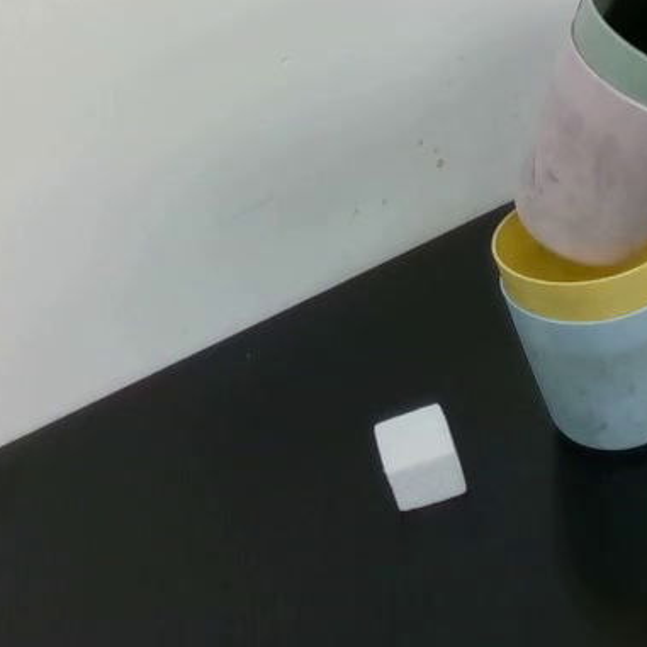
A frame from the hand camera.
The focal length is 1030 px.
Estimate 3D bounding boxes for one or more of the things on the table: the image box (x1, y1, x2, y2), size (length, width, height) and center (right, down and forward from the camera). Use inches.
- white cube: [374, 404, 467, 511], [1.4, 1.3, 1.0], [1.8, 2.6, 19.8] in

